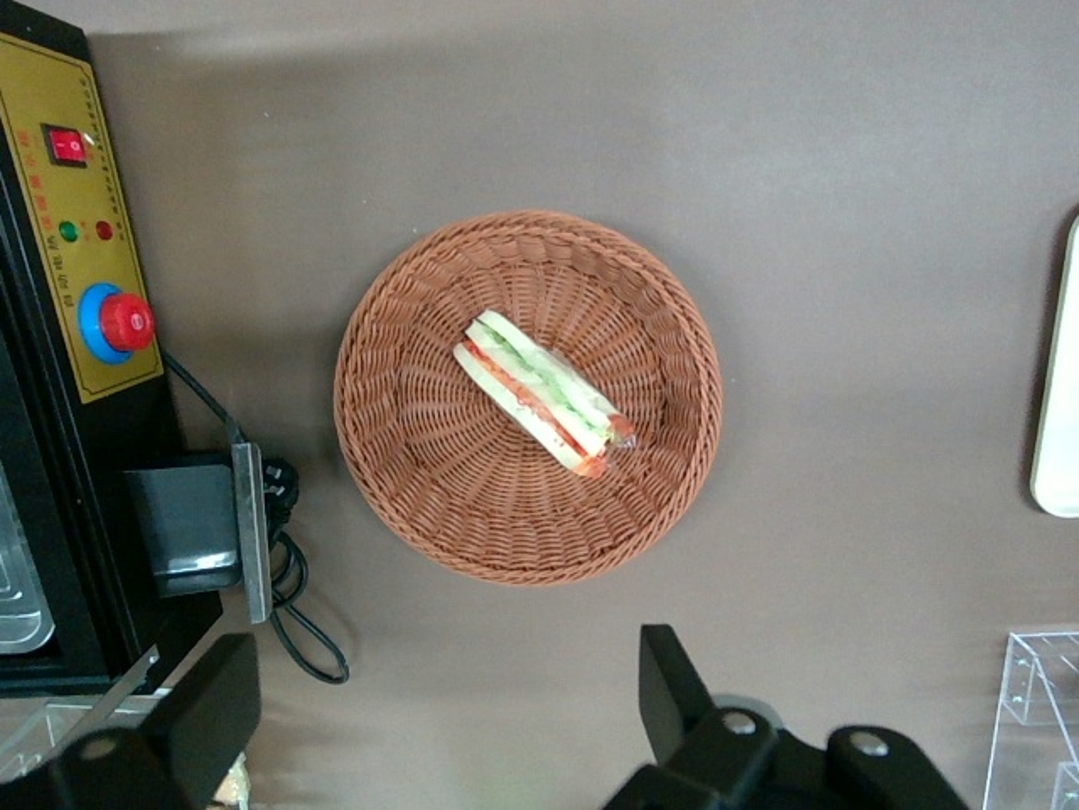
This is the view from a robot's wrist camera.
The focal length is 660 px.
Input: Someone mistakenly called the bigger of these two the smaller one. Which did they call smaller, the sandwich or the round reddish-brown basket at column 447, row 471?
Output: the round reddish-brown basket
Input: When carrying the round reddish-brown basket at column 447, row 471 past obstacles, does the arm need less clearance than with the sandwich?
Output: no
